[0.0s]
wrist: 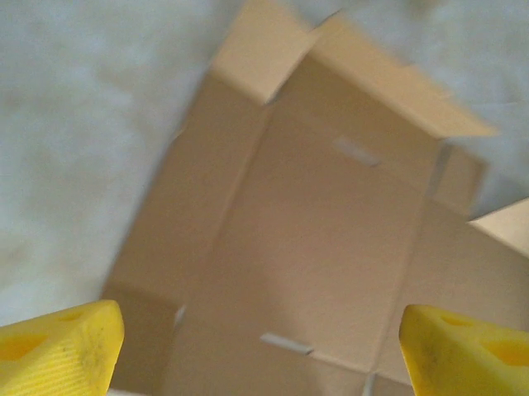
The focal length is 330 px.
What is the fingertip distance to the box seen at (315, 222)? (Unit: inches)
roughly 5.7 in
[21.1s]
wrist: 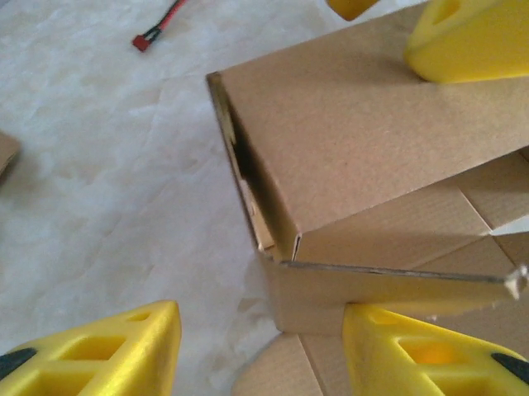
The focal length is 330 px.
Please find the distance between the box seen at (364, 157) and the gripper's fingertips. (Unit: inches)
2.1 in, roughly.
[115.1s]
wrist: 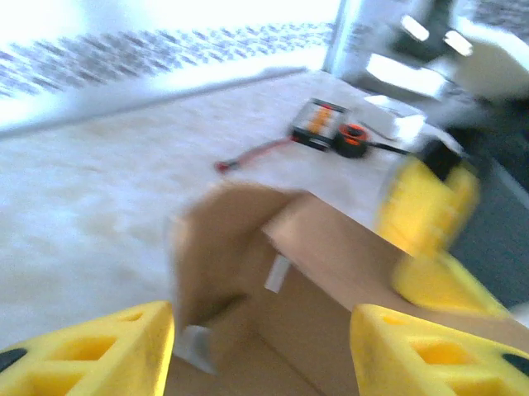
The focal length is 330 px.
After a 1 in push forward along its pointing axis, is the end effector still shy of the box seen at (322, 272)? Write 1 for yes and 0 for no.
1
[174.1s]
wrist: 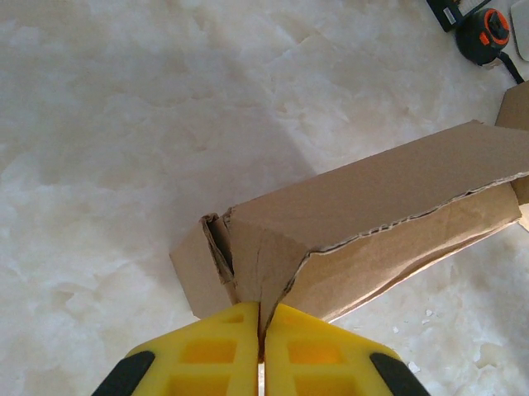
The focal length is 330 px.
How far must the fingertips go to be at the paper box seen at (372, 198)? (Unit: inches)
Close to 1.8 in.
